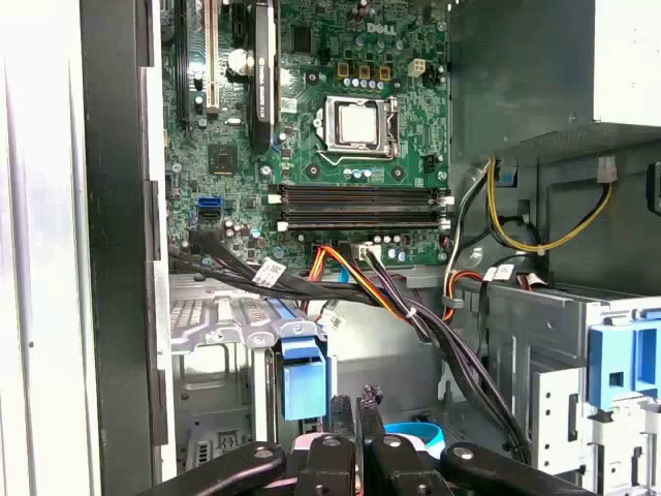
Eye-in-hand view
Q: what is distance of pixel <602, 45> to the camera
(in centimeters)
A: Looks like 23.7 cm.
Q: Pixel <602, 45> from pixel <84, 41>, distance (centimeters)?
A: Just about 26.8 cm.
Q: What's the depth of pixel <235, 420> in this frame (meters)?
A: It's about 0.333 m away.
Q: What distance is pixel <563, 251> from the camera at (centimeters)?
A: 37.4 cm, roughly.
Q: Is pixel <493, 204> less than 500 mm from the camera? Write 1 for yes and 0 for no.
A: 1
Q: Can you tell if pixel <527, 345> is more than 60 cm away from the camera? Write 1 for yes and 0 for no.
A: 0
